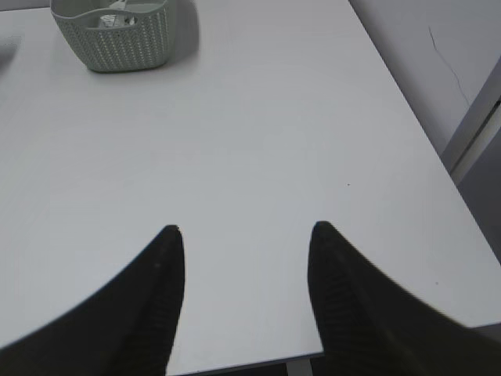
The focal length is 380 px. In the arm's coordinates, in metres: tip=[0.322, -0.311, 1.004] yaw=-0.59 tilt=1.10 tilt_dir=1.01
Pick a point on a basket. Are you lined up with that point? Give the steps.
Basket: pixel (117, 35)
Where the gripper would land if it went straight down: below the image
Offset right in the image ≈ -0.161 m
Offset up in the image ≈ 0.375 m
Image right, in the arm's axes = (cos(yaw), sin(yaw)) = (cos(-0.59), sin(-0.59)) = (0.831, -0.556)
Image up, in the arm's axes = (-sin(yaw), cos(yaw)) = (0.556, 0.831)
Move = offset right · image right + offset up · image up = -0.161 · (0.831, -0.556) + 0.375 · (0.556, 0.831) = (0.075, 0.401) m
Goal = tip + move = (0.322, -0.311) + (0.075, 0.401) = (0.397, 0.090) m
Distance to move = √(0.075² + 0.401²) = 0.408 m
Lined up (within 0.02 m)? 0.408 ≥ 0.02, so no
